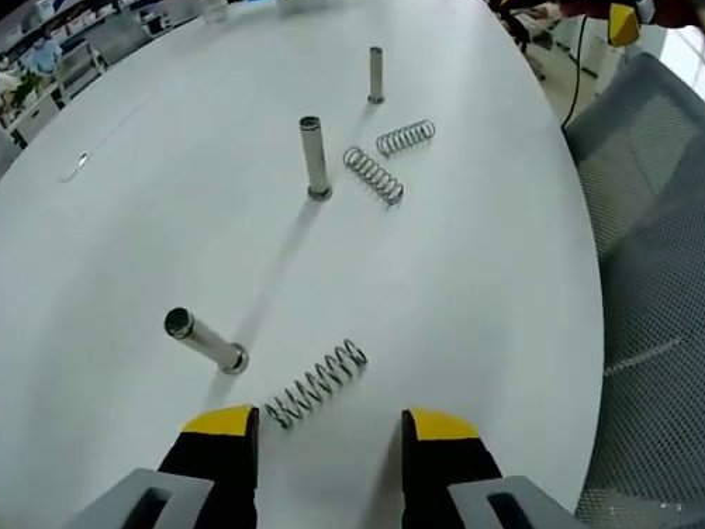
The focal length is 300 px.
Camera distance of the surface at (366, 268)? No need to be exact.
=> Around 0.17 m.
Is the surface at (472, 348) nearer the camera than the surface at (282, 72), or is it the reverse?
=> I'd say the surface at (472, 348).
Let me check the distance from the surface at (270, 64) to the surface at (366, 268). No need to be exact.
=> Roughly 0.35 m in a straight line.
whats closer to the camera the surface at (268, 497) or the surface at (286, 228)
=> The surface at (268, 497) is closest.
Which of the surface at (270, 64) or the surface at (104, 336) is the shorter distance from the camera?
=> The closer one is the surface at (104, 336).
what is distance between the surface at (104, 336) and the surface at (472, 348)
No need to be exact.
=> Just about 0.23 m.
